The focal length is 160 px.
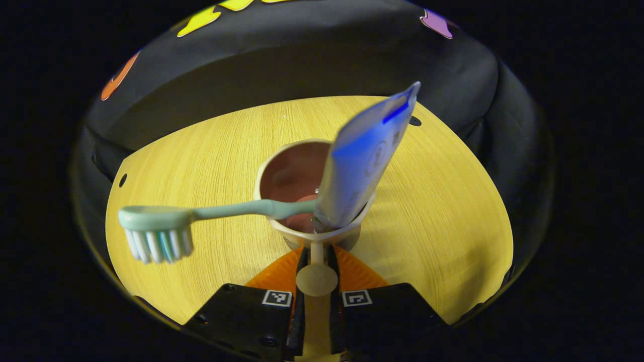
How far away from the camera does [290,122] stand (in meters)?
0.328

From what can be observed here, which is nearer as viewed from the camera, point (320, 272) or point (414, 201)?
point (320, 272)

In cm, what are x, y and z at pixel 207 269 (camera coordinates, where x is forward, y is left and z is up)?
(16.9, 17.4, -14.6)

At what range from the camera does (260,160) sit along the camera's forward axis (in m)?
0.278

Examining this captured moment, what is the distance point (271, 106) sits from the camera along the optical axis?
0.361 meters

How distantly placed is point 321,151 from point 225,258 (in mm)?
214

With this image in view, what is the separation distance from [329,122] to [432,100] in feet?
1.215

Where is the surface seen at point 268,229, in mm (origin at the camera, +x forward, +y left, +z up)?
(208, 72, -68)

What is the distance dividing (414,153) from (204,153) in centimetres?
45.4

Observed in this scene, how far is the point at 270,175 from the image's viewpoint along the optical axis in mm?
144

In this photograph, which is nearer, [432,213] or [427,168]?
[432,213]

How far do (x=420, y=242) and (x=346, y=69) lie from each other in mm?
439

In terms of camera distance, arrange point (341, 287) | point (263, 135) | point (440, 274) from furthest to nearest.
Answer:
1. point (263, 135)
2. point (440, 274)
3. point (341, 287)

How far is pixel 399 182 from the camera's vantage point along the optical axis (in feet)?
0.801

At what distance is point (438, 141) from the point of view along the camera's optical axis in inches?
12.06

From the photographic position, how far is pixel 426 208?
8.64 inches

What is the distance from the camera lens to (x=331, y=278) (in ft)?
0.277
